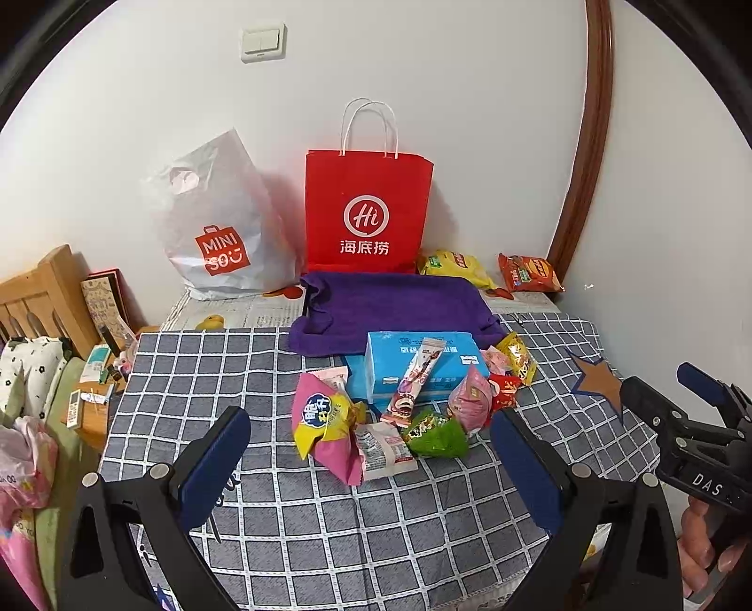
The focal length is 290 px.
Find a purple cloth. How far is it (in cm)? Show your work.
Location: (348, 306)
Opposite edges: (306, 313), (491, 313)
Size in pixels = 491 - 306 = 185 px
True size ≈ 33.4 cm
Distance = focal length * true size / size in pixels = 290 * 33.4 / 185 = 52.4 cm
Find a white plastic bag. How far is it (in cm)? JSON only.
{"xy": [217, 221], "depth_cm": 42.3}
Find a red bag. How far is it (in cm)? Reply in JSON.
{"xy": [366, 202], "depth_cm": 49.7}
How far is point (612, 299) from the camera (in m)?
0.537
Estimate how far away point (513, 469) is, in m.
0.083
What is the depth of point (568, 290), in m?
0.703
